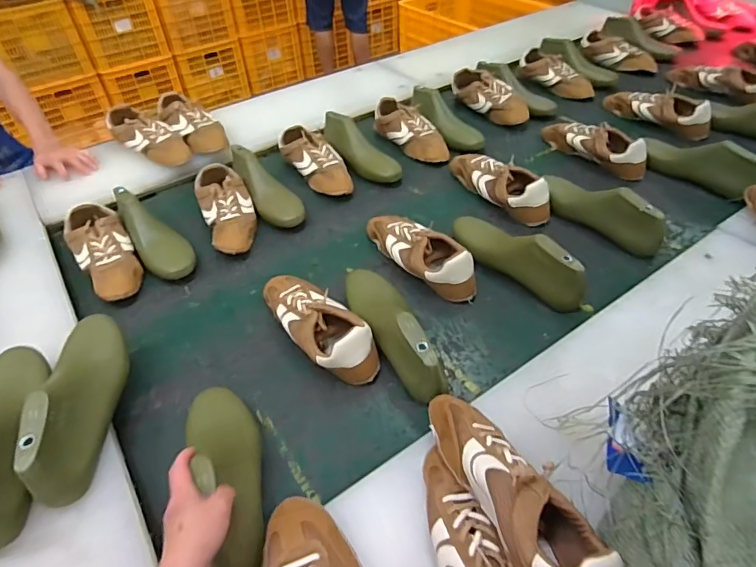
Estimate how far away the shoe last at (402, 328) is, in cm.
73.3
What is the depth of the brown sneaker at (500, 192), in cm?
101.5
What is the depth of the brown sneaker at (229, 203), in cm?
99.2
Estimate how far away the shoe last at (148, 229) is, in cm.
93.9
